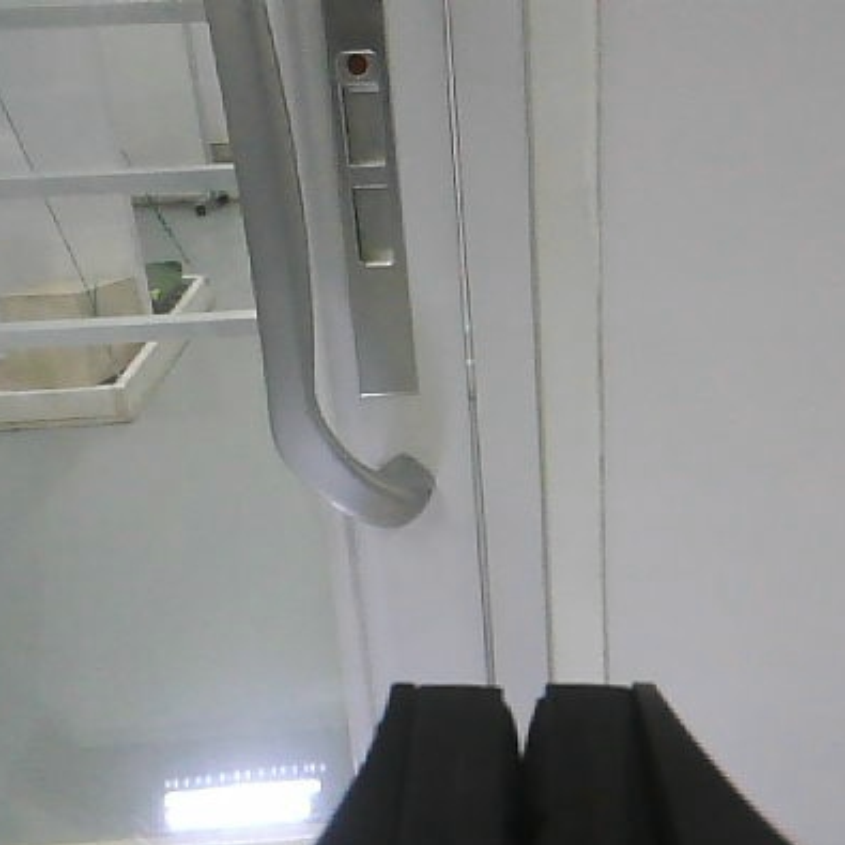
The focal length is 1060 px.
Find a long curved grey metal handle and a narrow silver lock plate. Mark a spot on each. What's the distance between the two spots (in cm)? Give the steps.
Long curved grey metal handle: pixel (383, 497), depth ≈ 49.7 cm
Narrow silver lock plate: pixel (360, 95), depth ≈ 45.8 cm
Gap in the image plane ≈ 17.4 cm
Depth gap = 49.7 − 45.8 = 3.9 cm
Straight-line distance = √(gap in the image plane² + depth gap²) = √(17.4² + 3.9²) = 17.8 cm
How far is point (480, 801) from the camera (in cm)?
9.1
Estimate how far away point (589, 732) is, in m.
0.102
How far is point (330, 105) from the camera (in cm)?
45.8
